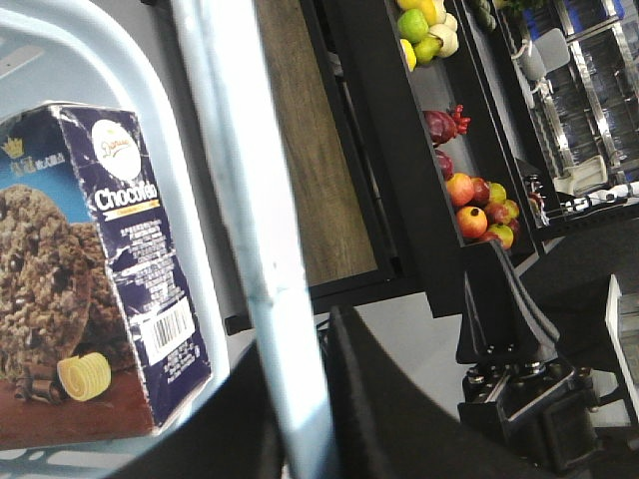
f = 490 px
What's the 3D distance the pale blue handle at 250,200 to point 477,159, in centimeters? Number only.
148.9
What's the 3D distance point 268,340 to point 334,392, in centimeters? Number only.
2.4
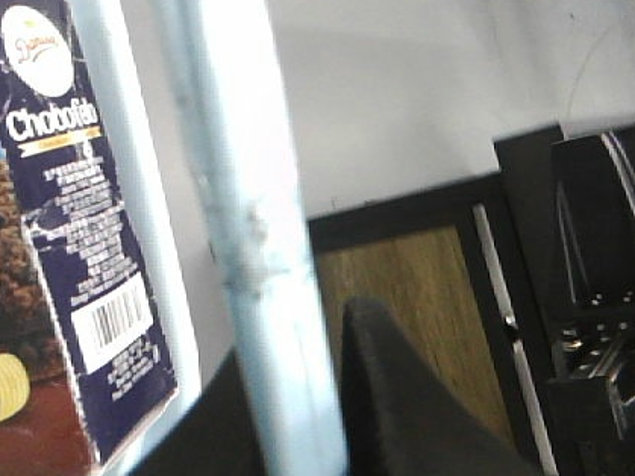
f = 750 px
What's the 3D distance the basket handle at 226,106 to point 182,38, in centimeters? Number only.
0.7
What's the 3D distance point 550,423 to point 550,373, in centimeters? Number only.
2.6
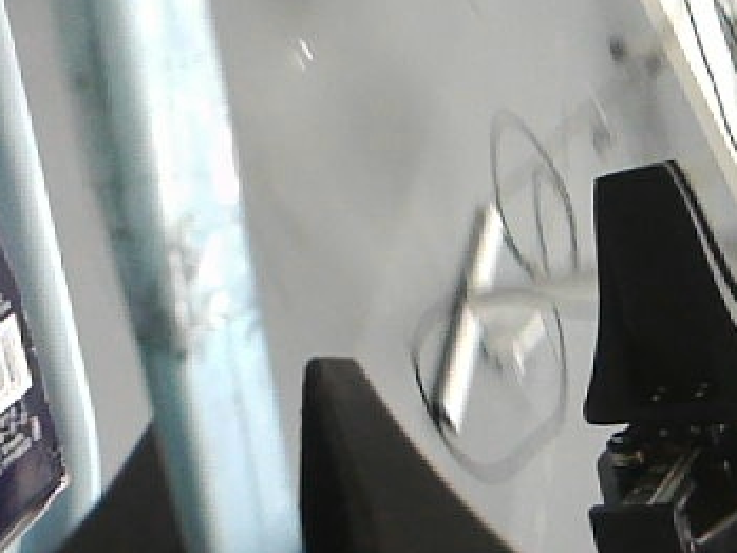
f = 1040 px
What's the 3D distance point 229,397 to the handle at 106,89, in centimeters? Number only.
2.5
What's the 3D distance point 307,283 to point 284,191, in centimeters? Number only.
15.7
